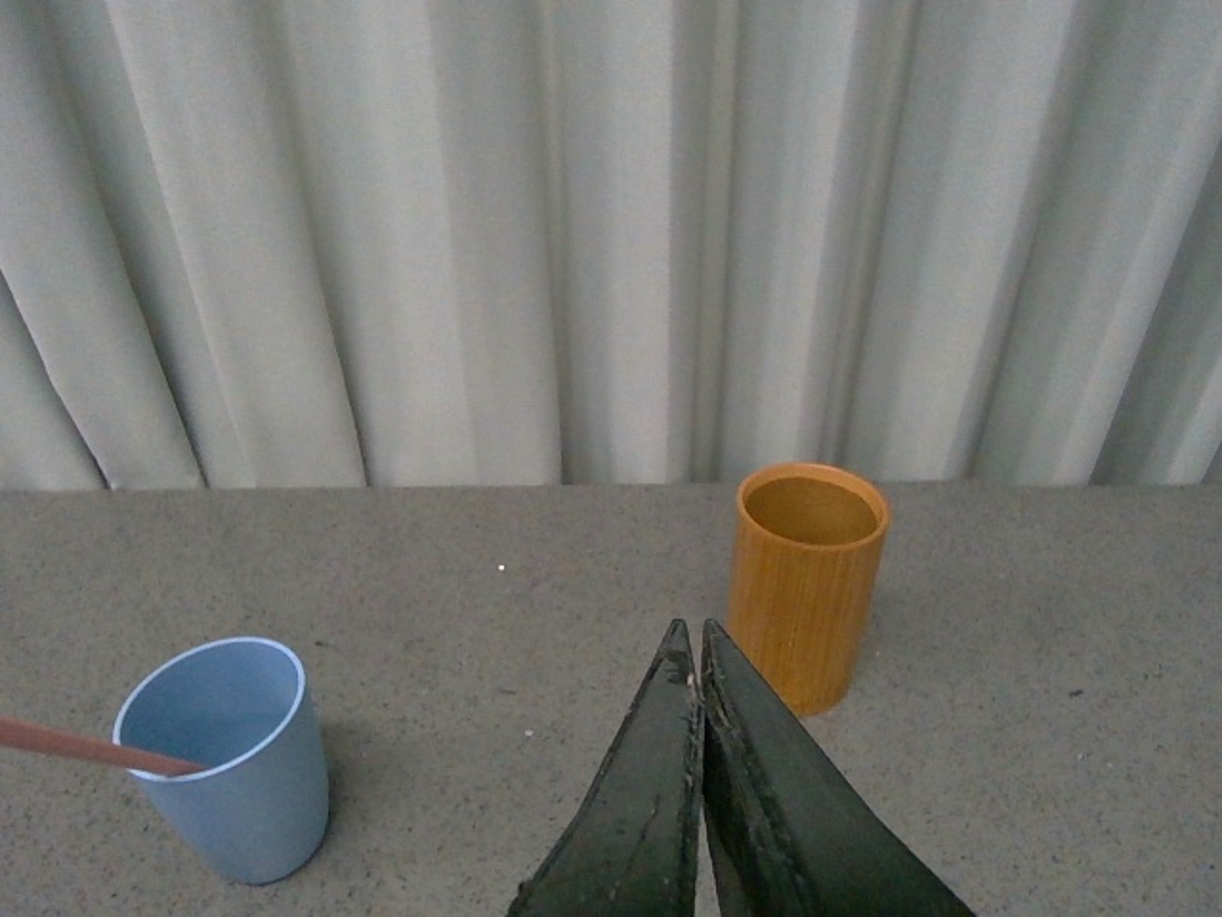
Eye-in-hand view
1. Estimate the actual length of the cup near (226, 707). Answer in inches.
4.6 inches
